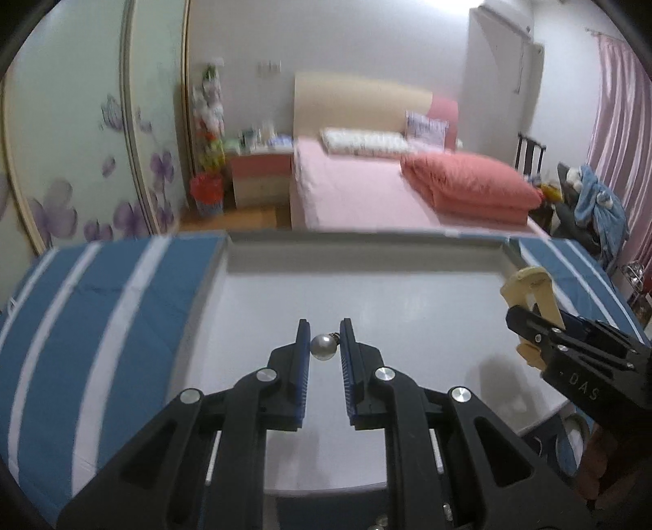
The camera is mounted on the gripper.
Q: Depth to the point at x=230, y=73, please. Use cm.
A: 140.2
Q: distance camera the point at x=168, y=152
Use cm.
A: 134.5
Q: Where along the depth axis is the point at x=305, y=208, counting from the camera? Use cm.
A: 103.3
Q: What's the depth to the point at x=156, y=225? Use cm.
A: 123.6
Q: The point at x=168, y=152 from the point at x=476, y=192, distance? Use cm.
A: 185.8
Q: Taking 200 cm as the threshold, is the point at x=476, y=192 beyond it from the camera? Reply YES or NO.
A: NO
